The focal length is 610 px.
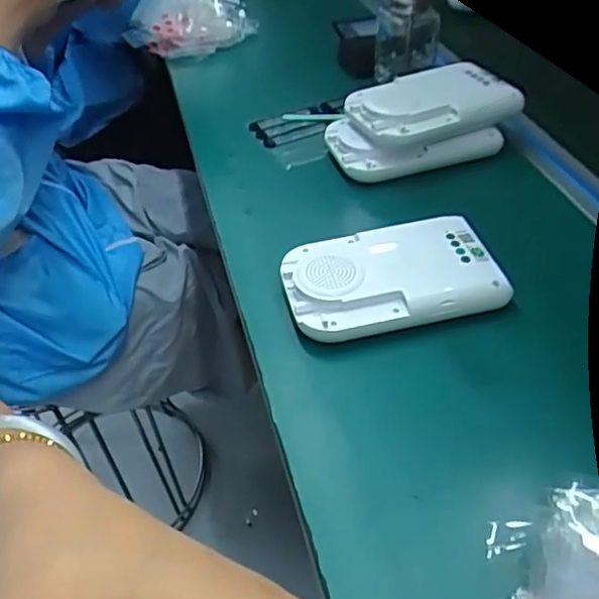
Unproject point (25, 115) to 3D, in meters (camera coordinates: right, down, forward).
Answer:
(-0.249, -0.168, 0.559)

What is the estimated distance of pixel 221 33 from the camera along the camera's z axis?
815 millimetres

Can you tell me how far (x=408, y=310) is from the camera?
0.418 m

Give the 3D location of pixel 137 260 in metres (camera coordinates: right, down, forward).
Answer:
(-0.204, -0.049, 0.772)

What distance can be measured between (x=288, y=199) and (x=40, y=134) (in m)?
0.249

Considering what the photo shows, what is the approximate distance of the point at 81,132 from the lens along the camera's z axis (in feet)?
3.528

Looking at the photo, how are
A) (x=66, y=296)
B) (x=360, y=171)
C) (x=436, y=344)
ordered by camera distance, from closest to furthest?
(x=436, y=344) < (x=360, y=171) < (x=66, y=296)

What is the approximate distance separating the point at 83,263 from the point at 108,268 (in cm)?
3.4

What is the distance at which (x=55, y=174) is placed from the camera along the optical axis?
76.1cm

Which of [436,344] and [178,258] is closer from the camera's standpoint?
[436,344]

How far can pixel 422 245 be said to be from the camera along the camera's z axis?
1.480 feet

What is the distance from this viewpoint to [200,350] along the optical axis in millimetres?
840

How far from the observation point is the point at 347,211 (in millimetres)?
533

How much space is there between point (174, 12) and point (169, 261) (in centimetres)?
34.4

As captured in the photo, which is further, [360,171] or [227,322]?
[227,322]

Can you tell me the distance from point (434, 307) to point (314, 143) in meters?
0.267

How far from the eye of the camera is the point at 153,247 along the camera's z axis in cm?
79.0

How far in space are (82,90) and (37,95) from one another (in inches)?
23.47

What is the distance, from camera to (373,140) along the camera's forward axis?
0.539 metres

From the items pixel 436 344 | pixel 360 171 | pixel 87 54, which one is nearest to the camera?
pixel 436 344

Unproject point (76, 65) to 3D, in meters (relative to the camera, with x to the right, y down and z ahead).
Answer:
(-0.375, -0.393, 1.030)

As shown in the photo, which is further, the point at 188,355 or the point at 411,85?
the point at 188,355
